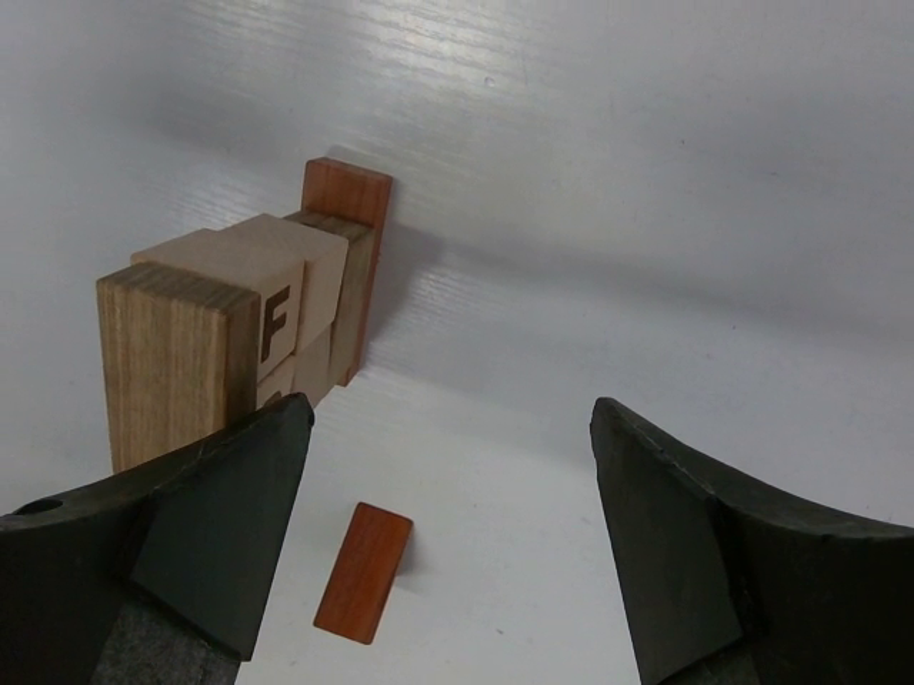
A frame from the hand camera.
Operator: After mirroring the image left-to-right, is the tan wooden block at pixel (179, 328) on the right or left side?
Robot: right
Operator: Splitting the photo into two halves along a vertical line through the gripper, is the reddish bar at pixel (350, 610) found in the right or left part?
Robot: left
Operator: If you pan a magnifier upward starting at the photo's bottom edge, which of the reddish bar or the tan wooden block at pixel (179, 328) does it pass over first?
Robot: the reddish bar
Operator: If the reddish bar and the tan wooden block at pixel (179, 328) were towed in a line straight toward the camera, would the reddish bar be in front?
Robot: no
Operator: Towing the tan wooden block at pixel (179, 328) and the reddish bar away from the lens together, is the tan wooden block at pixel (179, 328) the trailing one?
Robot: yes
